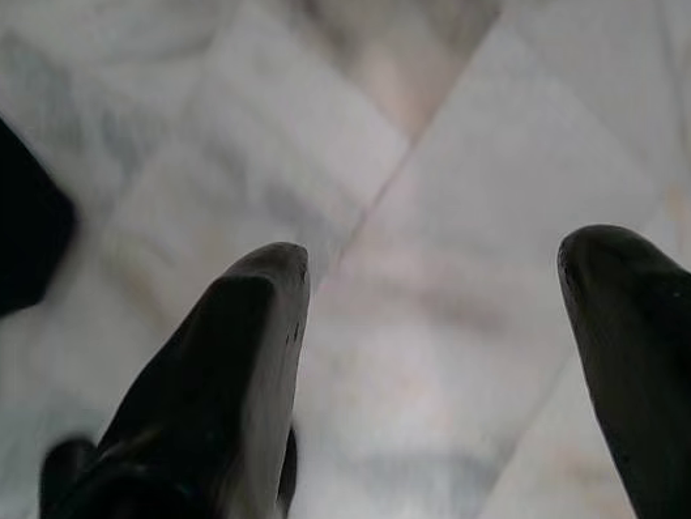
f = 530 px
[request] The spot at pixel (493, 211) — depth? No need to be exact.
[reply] 692 mm.
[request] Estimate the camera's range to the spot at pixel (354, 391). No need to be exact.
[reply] 681 mm.
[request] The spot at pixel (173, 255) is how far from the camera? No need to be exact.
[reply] 686 mm.
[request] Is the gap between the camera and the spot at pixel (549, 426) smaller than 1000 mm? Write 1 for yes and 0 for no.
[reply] 1
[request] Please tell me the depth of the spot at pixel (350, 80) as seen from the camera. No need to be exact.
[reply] 700 mm.
